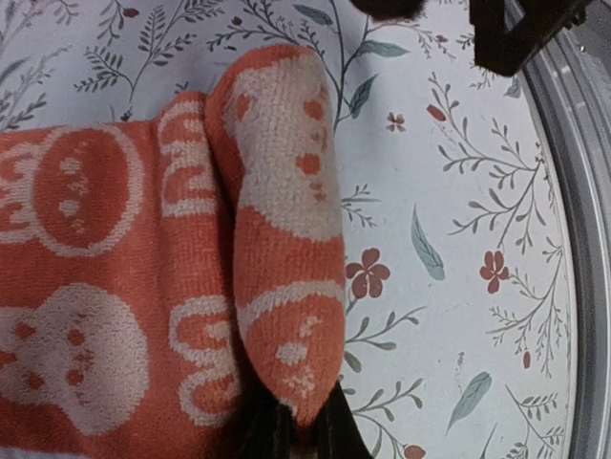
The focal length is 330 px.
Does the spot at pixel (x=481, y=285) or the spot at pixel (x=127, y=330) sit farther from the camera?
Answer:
the spot at pixel (x=481, y=285)
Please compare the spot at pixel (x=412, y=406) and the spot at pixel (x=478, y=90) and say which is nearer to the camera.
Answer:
the spot at pixel (x=412, y=406)
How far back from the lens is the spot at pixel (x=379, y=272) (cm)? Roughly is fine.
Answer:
roughly 12 centimetres
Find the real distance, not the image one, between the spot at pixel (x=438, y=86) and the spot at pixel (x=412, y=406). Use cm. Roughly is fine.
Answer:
roughly 15 centimetres
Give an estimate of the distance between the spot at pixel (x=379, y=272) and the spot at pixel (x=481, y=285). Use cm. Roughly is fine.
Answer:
roughly 5 centimetres
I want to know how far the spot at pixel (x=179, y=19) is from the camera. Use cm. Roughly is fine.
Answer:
roughly 14 centimetres
